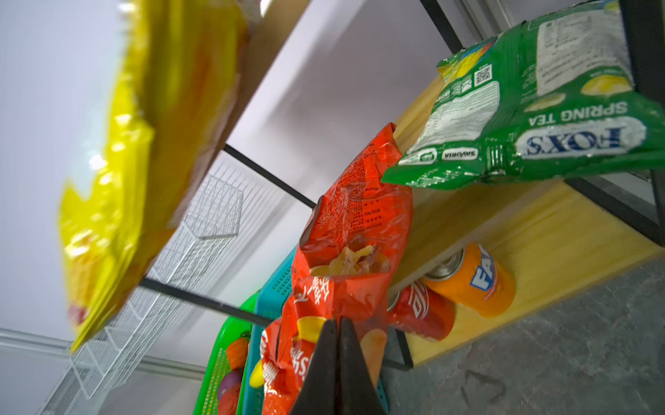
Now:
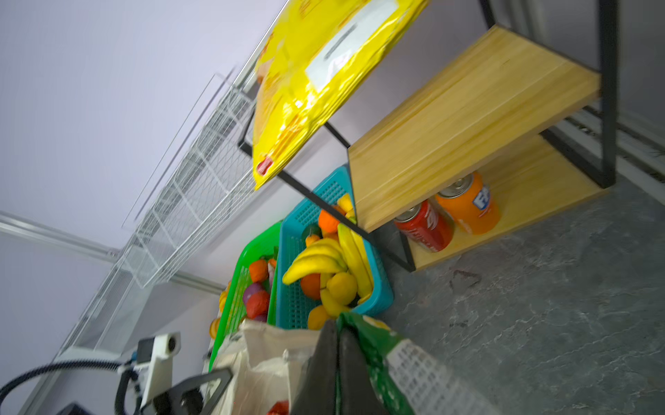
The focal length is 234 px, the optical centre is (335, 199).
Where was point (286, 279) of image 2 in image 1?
[253, 380]
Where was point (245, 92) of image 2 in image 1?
hidden
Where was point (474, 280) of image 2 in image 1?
[495, 391]
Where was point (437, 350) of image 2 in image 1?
out of view
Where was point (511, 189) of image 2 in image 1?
[524, 247]
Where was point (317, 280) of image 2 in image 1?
hidden
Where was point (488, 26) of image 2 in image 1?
[452, 52]
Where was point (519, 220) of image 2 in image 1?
[543, 295]
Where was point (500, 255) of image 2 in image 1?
[527, 350]
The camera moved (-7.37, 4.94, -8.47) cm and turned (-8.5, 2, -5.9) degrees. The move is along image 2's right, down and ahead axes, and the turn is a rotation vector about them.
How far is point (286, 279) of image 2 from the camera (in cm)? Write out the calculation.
In image 1: (253, 380)
Lens distortion: small, but non-square pixels can throw off triangulation
Estimated depth ≈ 52.0 cm
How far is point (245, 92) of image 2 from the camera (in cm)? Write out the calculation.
In image 1: hidden, so can't triangulate
Estimated depth ≈ 44.8 cm
